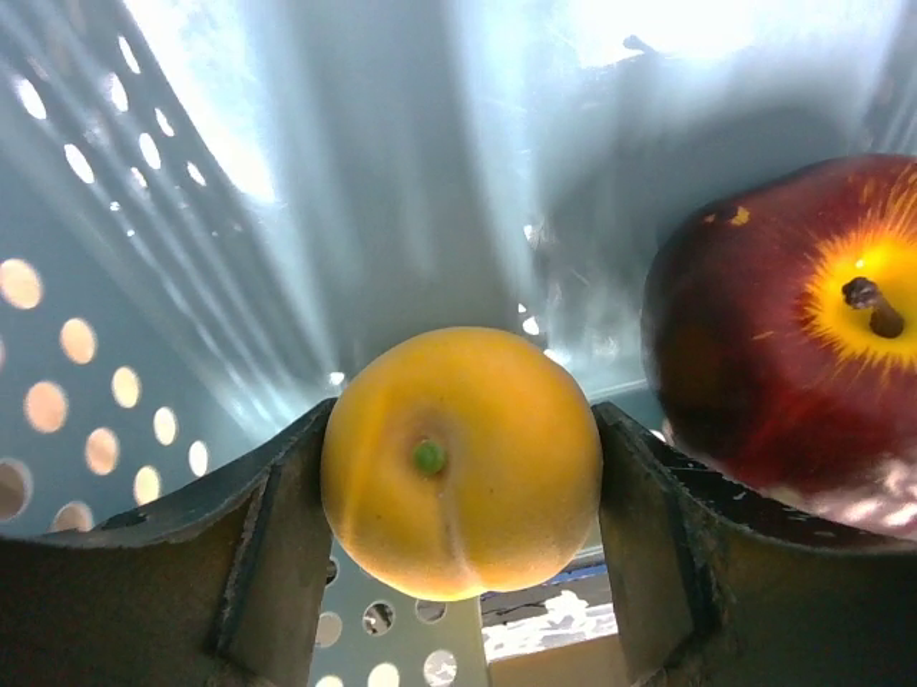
Supposing the image were spun a quarter turn four times, would the yellow fruit @ (463, 451) lie to the right or left of the dark maroon apple @ (778, 322)?
=> Left
If I nudge the dark maroon apple @ (778, 322) away from the yellow fruit @ (463, 451), which way does it travel in the photo, right or left?
=> Right
